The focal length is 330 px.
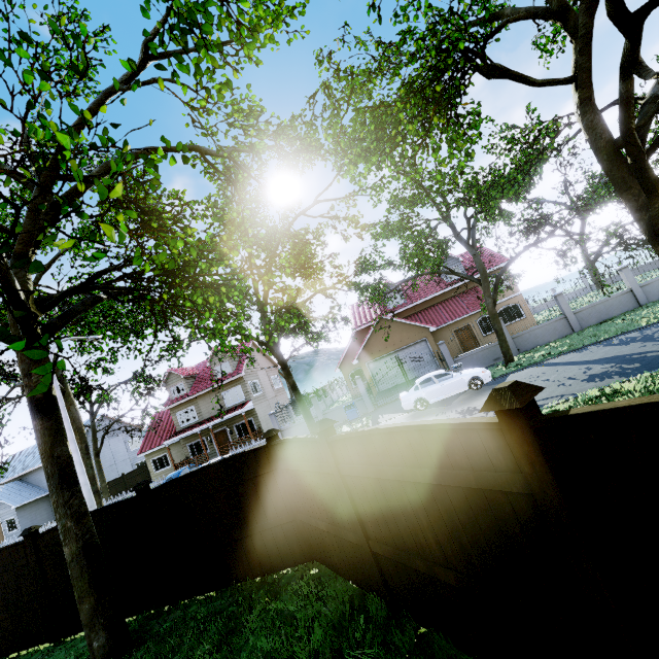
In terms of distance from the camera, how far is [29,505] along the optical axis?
33.0m

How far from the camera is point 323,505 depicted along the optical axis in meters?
5.28

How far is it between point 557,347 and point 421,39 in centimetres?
1594

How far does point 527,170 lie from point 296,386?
15.4 meters

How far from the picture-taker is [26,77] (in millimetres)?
2918

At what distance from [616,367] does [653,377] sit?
2.41 m

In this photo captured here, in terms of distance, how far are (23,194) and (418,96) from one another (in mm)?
12938

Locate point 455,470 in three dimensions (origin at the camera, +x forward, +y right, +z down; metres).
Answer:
(2.80, 1.07, 1.19)

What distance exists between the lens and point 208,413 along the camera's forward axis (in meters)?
29.5

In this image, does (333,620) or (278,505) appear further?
(278,505)

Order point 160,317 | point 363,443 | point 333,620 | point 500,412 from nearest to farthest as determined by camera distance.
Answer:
point 500,412 < point 363,443 < point 333,620 < point 160,317

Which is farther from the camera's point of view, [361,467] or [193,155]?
[193,155]

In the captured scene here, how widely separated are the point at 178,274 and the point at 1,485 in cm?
4766

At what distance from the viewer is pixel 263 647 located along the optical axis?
473 centimetres

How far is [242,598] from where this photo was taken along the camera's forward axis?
6145 millimetres

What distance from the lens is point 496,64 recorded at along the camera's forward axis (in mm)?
7516

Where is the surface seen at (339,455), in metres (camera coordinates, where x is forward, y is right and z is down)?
(4.42, 0.13, 1.69)

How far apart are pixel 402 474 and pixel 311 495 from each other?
2.82 metres

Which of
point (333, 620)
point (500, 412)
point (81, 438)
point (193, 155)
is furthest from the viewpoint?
point (81, 438)

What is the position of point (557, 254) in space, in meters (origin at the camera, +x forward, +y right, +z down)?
(18.64, 12.90, -4.22)

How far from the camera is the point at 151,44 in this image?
12.3 feet

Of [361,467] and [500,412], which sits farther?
[361,467]

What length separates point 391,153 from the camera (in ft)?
24.6
